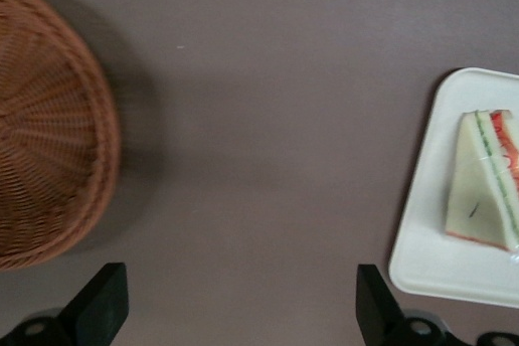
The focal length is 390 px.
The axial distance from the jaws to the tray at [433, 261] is 11 inches.
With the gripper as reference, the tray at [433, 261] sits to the right.
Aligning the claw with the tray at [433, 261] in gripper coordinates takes 8 inches right and 5 inches down.
